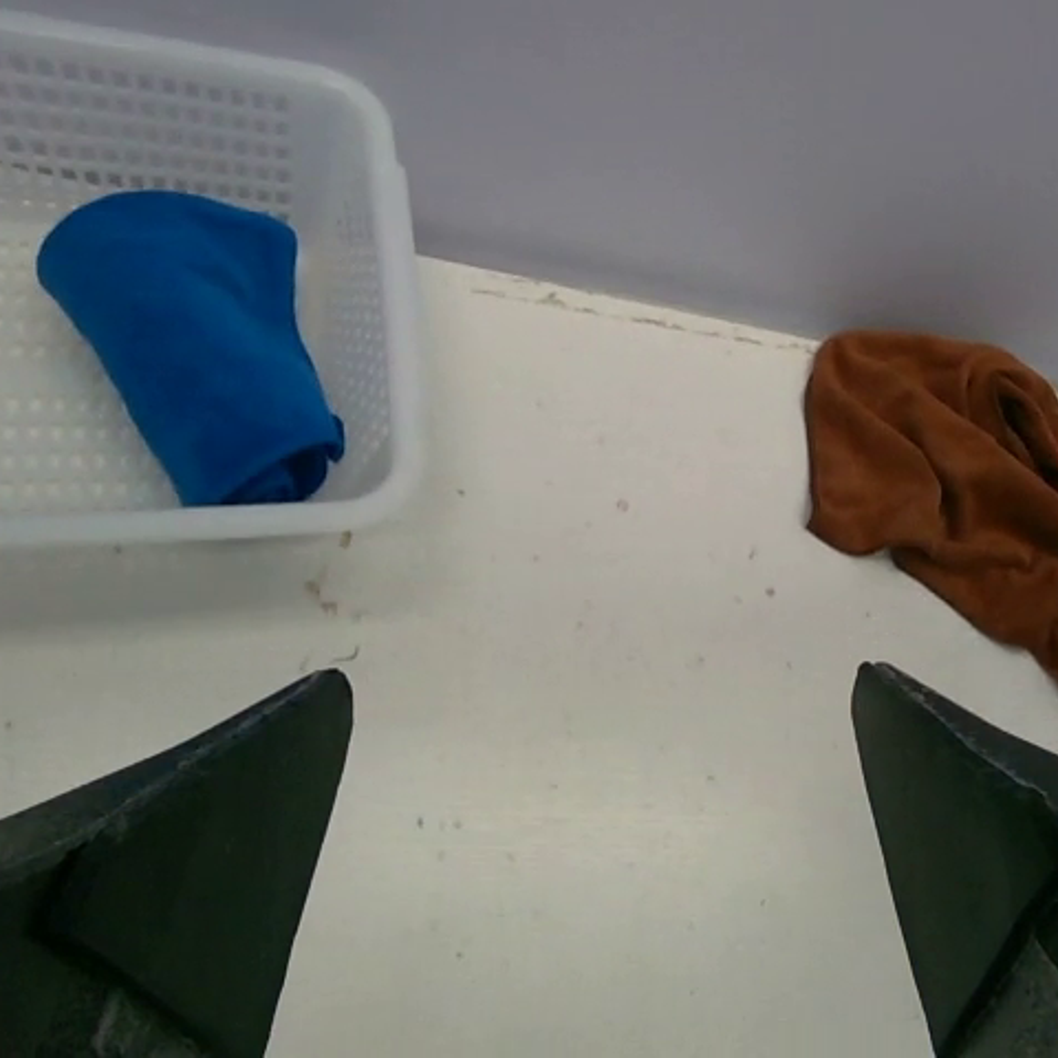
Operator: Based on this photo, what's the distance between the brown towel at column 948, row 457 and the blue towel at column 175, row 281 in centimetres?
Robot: Looks like 48.6 cm.
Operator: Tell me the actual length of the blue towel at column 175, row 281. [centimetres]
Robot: It comes to about 16.8 cm.
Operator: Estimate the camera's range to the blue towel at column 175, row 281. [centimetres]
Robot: It's 40.0 cm away.
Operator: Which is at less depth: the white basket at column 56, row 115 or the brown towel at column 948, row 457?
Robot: Looks like the white basket.
